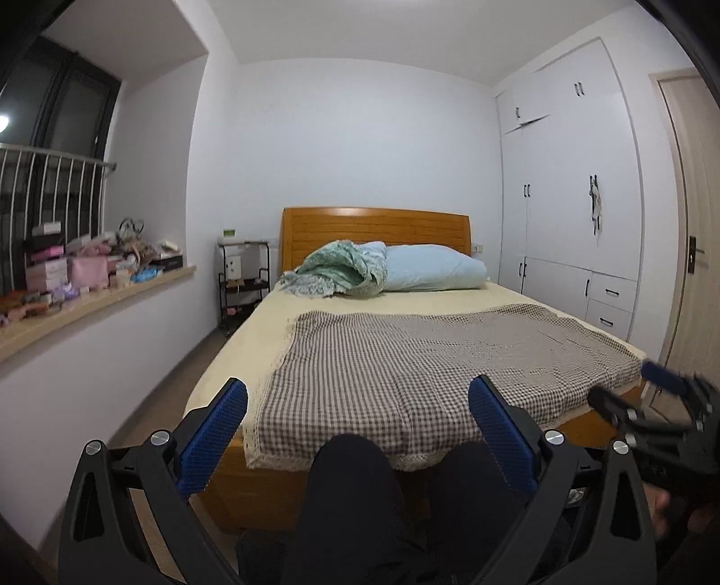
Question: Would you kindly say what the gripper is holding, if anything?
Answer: Nothing.

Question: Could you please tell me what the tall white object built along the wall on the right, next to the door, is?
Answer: It is a white wardrobe with cupboard doors and drawers.

Question: What distance separates the bed near (342, 405) from the camera?
Answer: 558 mm

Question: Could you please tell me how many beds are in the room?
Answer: There is one bed in the room.

Question: Estimate the true distance between pixel (369, 107) and the bed near (342, 405).
Answer: 2563 mm

Question: Is pixel (369, 107) nearer to the camera than pixel (190, 190), or the other way round?
Answer: Pixel (190, 190)

